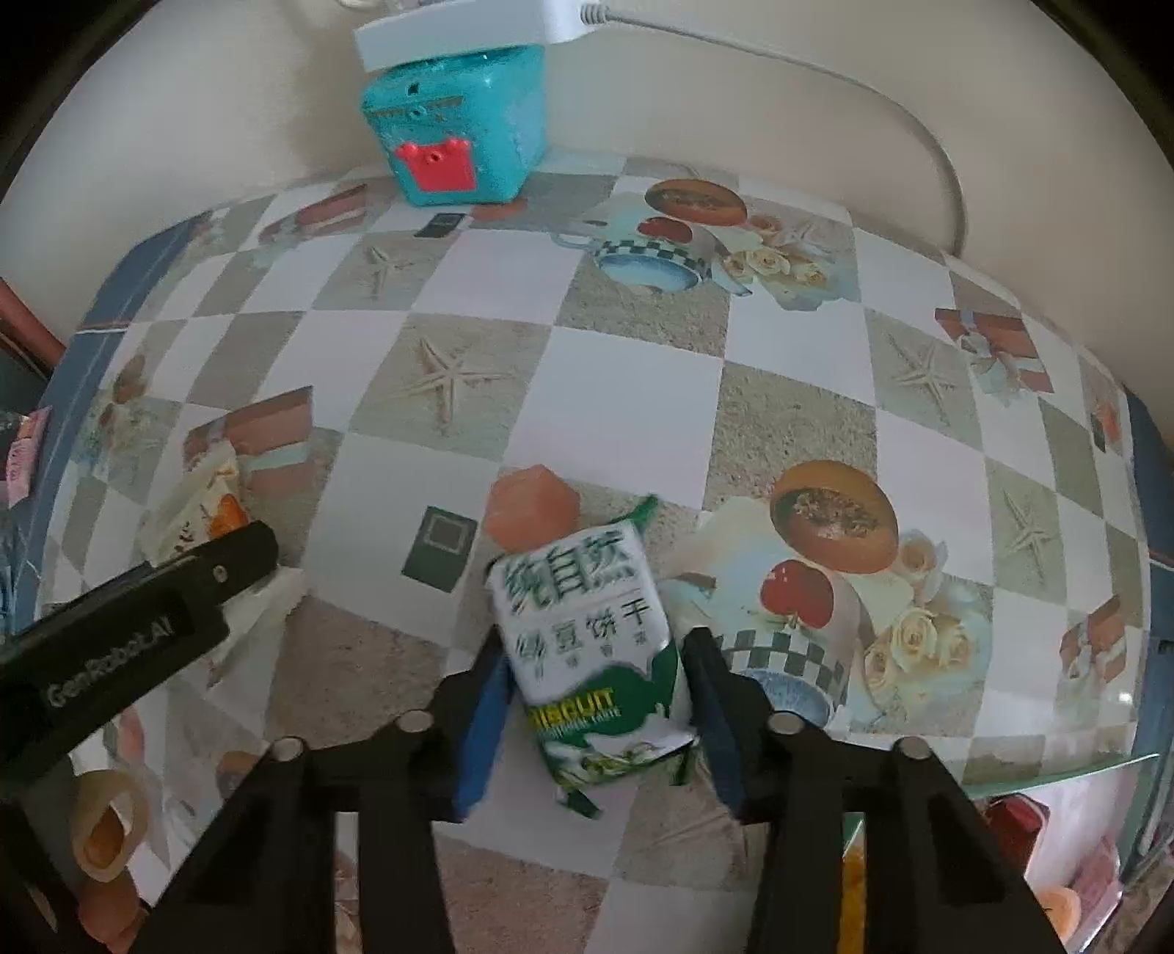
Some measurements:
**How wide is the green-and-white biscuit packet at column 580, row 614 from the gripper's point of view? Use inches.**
Approximately 1.6 in.

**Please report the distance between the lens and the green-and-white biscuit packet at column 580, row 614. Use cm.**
Depth: 10.9 cm.

